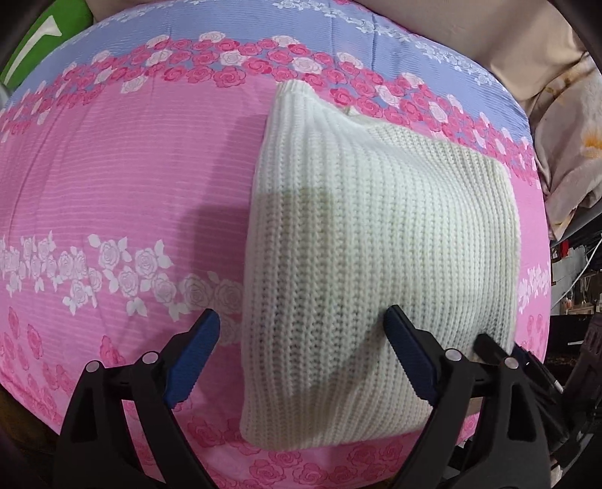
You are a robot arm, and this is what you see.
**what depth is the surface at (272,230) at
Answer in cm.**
11.8 cm.

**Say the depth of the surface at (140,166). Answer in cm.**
15.4 cm.

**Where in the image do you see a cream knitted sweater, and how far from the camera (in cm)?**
(376,248), 11.7 cm

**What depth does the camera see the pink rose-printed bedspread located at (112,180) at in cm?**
14.7 cm.

